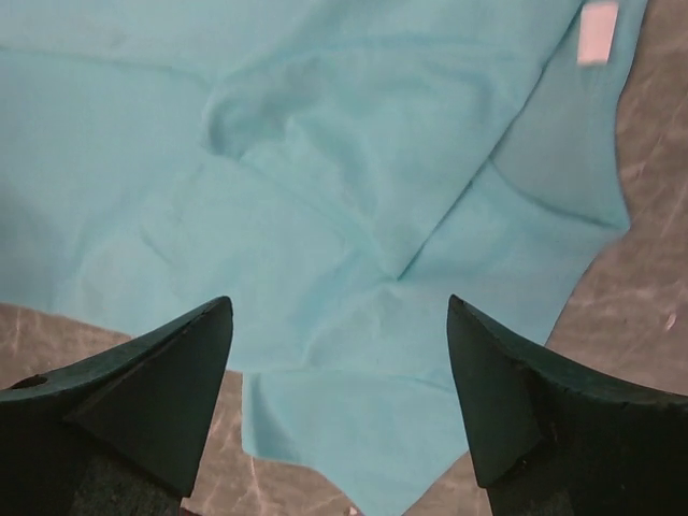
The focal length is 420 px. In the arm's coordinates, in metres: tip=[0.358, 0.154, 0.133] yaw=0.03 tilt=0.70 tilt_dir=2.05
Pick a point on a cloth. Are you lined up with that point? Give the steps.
Cloth: pixel (340, 166)
Where the gripper would land if lowered straight down: (412, 239)
Offset right in the picture ≈ -0.046 m
Offset up in the picture ≈ 0.042 m
Picture right, in the arm's axes = (cos(yaw), sin(yaw)) = (cos(0.03), sin(0.03)) = (1.000, 0.030)
Picture up, in the arm's axes = (-sin(yaw), cos(yaw)) = (-0.030, 1.000)
Move = offset right · picture right + offset up · picture up = -0.046 · (1.000, 0.030) + 0.042 · (-0.030, 1.000) = (-0.047, 0.041) m
Goal = tip + move = (0.358, 0.154) + (-0.047, 0.041) = (0.311, 0.195) m
Length of the move = √((-0.047)² + 0.041²) = 0.062 m
Lined up (within 0.02 m)? 0.062 ≥ 0.02, so no
